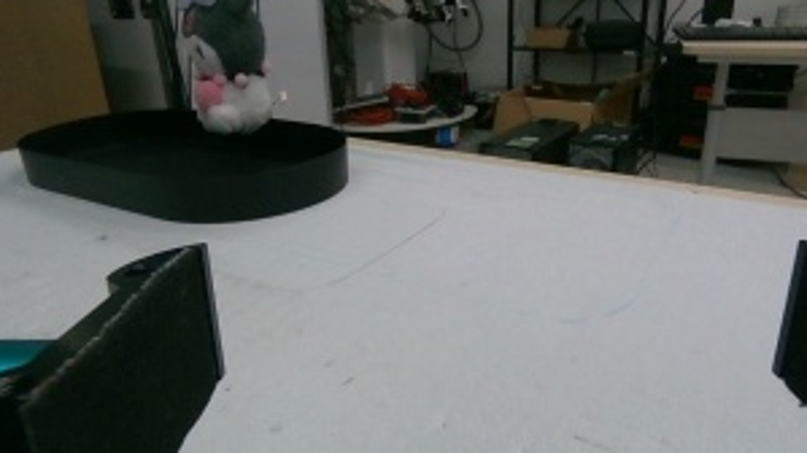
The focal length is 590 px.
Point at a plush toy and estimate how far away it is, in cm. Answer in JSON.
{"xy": [222, 31], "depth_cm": 42.7}
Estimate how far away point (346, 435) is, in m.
0.192
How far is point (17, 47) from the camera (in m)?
1.624
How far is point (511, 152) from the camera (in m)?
1.622
